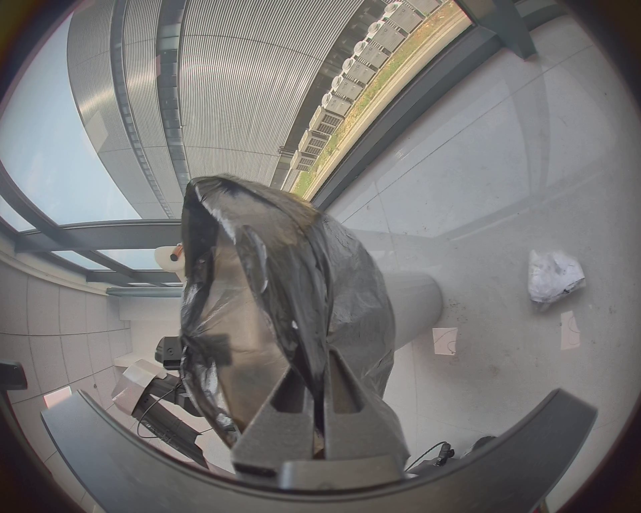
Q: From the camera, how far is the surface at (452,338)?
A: Approximately 35.5 centimetres.
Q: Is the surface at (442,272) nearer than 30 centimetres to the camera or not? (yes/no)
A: No
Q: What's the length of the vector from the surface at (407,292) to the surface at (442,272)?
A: The distance is about 15.7 centimetres.
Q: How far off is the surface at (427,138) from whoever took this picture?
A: I'd say 39.0 centimetres.
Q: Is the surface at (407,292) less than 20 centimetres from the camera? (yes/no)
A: No
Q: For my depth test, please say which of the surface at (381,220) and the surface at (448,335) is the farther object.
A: It would be the surface at (381,220).
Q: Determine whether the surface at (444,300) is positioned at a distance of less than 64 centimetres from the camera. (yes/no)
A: Yes
